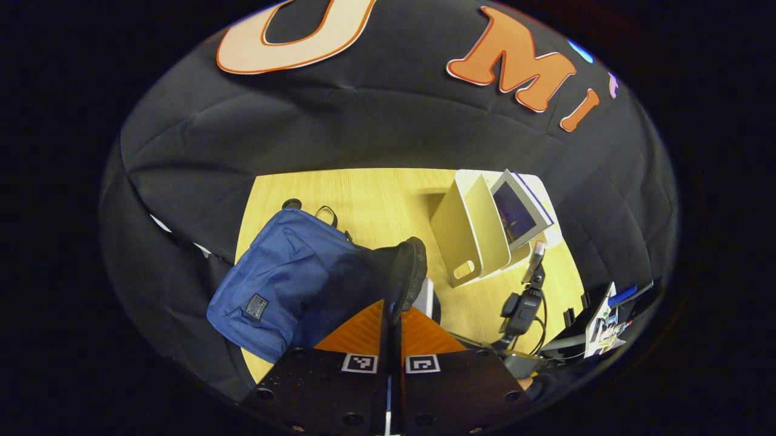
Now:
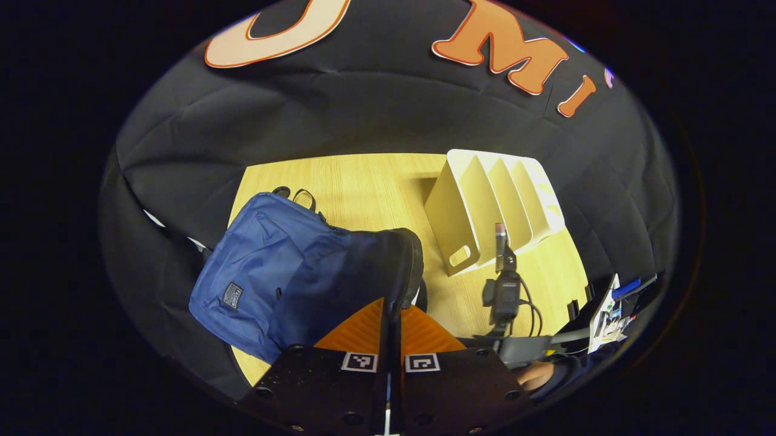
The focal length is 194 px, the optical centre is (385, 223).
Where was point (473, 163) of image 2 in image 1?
[478, 181]
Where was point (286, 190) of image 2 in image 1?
[297, 202]
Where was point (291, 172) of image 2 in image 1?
[301, 184]
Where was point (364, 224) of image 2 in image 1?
[373, 238]
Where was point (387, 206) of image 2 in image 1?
[395, 221]
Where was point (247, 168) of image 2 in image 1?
[257, 178]
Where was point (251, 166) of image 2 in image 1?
[261, 176]
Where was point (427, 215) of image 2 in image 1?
[433, 230]
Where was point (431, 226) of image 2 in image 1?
[437, 241]
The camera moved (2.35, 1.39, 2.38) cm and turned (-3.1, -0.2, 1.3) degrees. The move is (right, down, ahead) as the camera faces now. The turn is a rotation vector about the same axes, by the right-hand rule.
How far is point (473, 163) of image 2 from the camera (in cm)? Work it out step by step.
In image 1: (478, 181)
Lens distortion: too large to triangulate
Depth by eye ≈ 39.6 cm
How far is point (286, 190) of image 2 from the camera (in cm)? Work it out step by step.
In image 1: (297, 202)
Lens distortion: too large to triangulate
Depth by eye ≈ 47.8 cm
